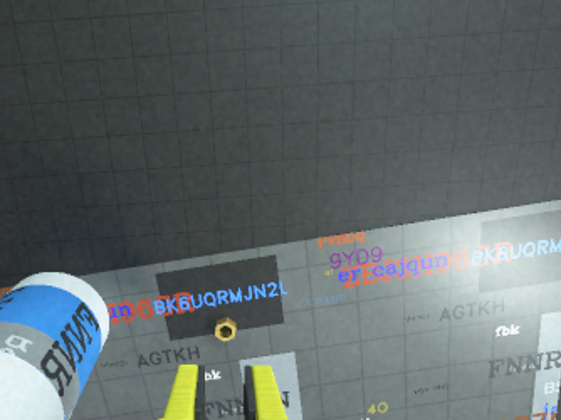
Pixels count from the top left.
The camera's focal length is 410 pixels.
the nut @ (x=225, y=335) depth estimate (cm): 19.5
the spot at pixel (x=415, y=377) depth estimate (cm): 22.1
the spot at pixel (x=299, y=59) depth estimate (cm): 17.6
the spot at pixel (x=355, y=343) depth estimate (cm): 21.1
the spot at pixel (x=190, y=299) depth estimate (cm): 19.1
